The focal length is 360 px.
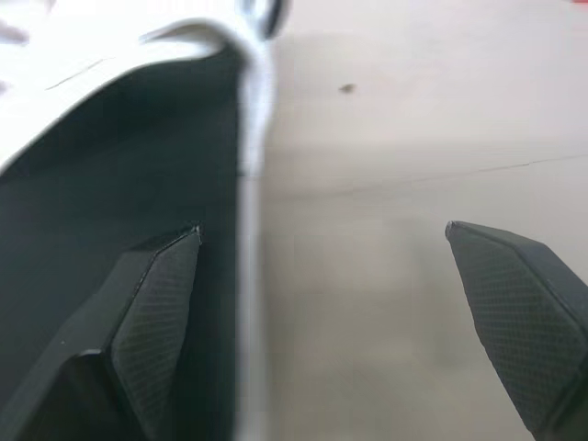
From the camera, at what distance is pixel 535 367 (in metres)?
0.07

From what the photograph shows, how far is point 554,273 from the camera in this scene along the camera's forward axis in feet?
0.21

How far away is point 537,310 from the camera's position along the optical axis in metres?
0.07

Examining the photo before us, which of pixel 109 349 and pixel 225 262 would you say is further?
pixel 225 262

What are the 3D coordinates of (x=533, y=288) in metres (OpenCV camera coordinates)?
(0.044, 0.013, 0.066)

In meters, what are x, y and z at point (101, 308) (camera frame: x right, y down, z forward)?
(-0.033, 0.015, 0.061)

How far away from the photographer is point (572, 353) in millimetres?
57

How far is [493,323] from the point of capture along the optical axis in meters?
0.08

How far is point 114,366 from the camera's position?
56 millimetres

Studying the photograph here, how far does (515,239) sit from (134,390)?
0.261ft

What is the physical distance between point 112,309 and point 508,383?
0.259ft

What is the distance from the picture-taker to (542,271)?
0.07 m

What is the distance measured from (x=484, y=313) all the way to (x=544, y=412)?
0.078 ft

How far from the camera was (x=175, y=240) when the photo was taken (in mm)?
81

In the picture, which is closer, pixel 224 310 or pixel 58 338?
pixel 58 338

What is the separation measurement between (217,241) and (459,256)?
0.07 m

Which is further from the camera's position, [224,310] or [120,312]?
[224,310]

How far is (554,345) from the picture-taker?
0.06 meters

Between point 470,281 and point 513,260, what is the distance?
0.067 ft

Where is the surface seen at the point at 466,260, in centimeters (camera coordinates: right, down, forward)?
(4.4, 1.0, 9.4)
